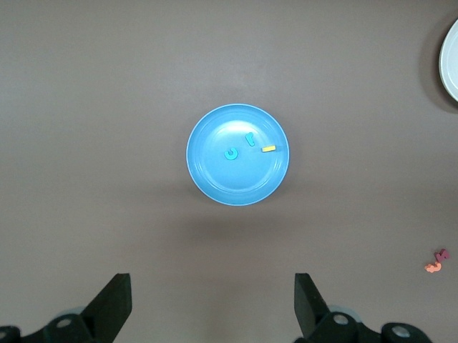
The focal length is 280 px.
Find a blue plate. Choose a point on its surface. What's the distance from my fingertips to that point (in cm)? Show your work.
Where the fingertips would meet: at (213, 279), depth ≈ 16.4 cm
Blue plate: at (230, 167), depth ≈ 55.8 cm
Ahead = object depth − fingertip depth = 55.8 − 16.4 = 39.4 cm
Right of the fingertips ≈ 0.8 cm
Down from the fingertips ≈ -7.6 cm
Distance = √(ahead² + right² + down²) = √(39.4² + 0.8² + (-7.6)²) = 40.1 cm
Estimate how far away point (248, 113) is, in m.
0.536
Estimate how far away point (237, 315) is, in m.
0.619
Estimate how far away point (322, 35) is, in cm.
52.1
